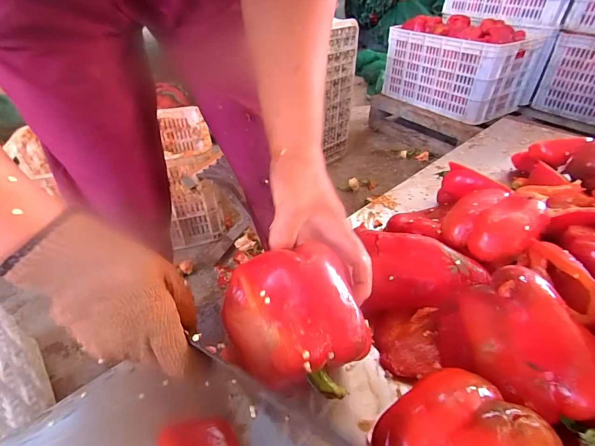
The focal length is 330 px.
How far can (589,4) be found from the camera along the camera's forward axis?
1.23 m

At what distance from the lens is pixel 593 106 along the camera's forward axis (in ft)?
4.17

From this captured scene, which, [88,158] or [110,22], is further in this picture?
[88,158]

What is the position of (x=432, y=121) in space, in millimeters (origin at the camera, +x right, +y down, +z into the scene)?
(593, -445, 1446)

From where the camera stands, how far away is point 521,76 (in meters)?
1.40

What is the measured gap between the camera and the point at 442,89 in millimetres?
1392

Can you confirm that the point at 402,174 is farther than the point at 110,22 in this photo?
Yes

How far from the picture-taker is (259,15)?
291mm

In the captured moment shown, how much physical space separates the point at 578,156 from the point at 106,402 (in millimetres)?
702

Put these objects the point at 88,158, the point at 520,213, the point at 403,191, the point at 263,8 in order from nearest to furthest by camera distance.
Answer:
the point at 263,8
the point at 520,213
the point at 88,158
the point at 403,191

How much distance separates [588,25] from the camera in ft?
4.12

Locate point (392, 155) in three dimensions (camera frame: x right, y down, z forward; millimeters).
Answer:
(436, -312, 1513)

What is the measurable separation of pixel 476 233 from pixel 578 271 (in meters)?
0.09

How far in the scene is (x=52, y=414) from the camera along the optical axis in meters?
0.28

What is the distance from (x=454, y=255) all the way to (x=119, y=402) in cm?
33.4

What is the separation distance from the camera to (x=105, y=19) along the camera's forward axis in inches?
13.35

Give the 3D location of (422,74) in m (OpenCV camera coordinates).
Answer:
(0.552, -0.654, 1.446)

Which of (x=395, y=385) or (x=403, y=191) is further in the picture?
(x=403, y=191)

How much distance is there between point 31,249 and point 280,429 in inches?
8.83

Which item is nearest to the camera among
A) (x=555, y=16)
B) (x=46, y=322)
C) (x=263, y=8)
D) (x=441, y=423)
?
(x=441, y=423)

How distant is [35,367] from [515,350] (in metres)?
0.84

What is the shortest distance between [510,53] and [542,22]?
0.26m

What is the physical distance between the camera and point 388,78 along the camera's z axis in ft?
5.18
